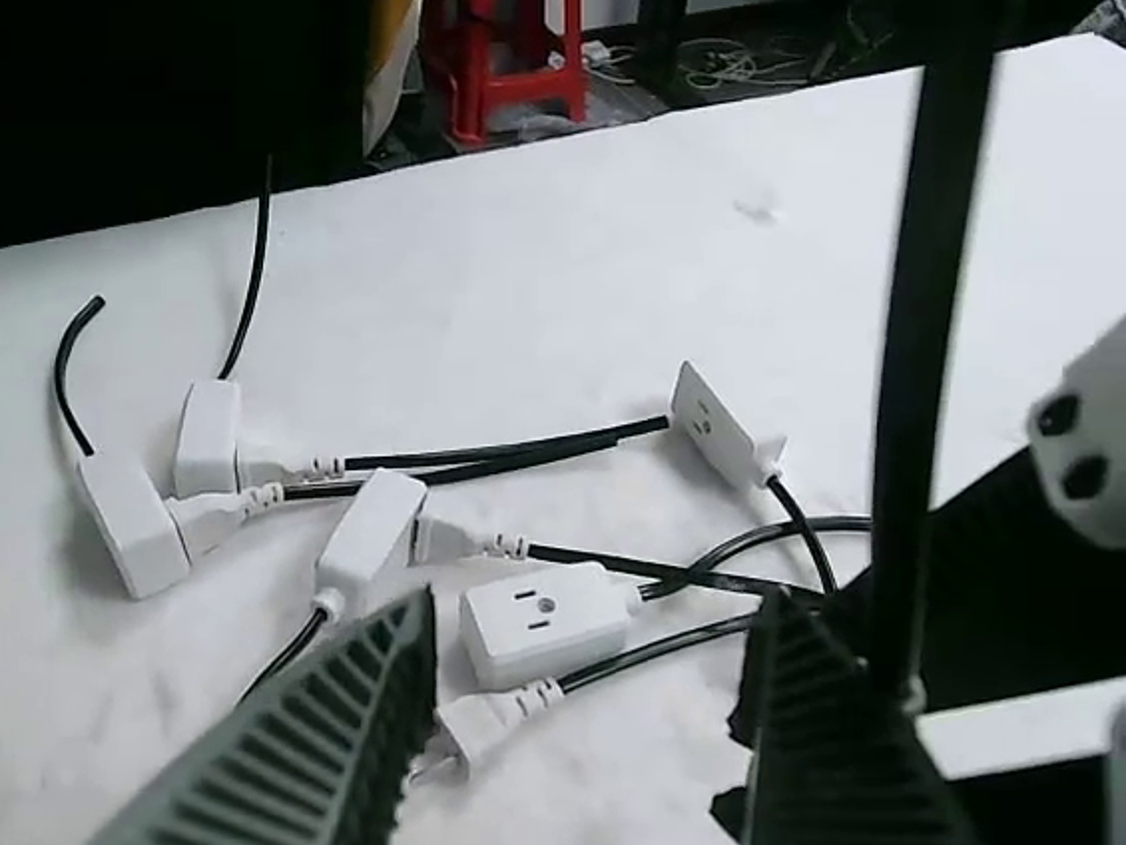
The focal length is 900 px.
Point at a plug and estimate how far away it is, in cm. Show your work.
Pixel: (539, 624)
Opposite edges: (538, 570), (565, 672)
Apparent size = sqrt((565 - 538)^2 + (672 - 570)^2) = 106 px
Real size: about 3.3 cm
Depth = focal length * real size / apparent size = 900 * 3.3 / 106 = 28.0 cm
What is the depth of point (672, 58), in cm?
204.5
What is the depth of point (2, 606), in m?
0.306
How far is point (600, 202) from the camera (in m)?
0.490
